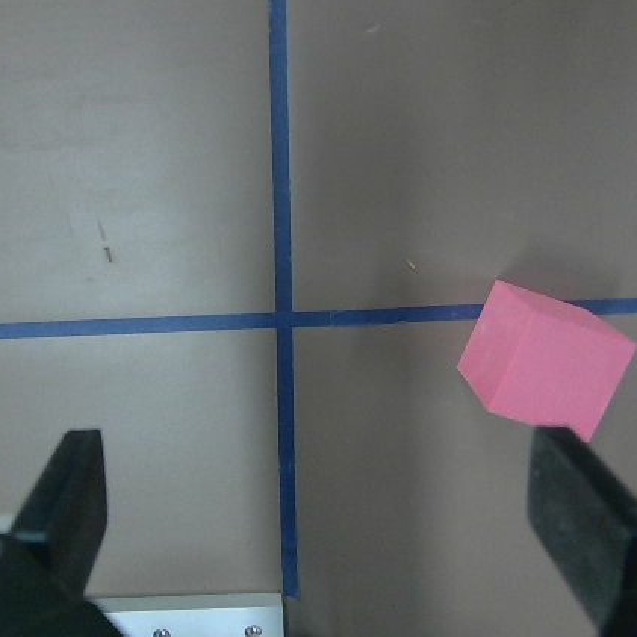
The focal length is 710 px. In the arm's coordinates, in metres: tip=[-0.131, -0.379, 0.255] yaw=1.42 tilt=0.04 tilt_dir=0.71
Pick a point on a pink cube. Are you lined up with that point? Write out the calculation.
Pink cube: pixel (543, 363)
Where the gripper would land: (281, 236)
Gap right in the image ~ 0.133 m
Gap up in the image ~ -0.058 m
Image right, in the arm's axes = (cos(yaw), sin(yaw)) = (cos(1.42), sin(1.42)) = (0.150, 0.989)
Image up, in the arm's axes = (-sin(yaw), cos(yaw)) = (-0.989, 0.150)
Move = gap right * image right + gap up * image up = 0.133 * (0.150, 0.989) + (-0.058) * (-0.989, 0.150) = (0.077, 0.123) m
New position = tip + move = (-0.131, -0.379) + (0.077, 0.123) = (-0.054, -0.256) m
Distance to move = sqrt(0.077**2 + 0.123**2) = 0.145 m
Lined up (within 0.02 m)? 0.145 >= 0.02, so no
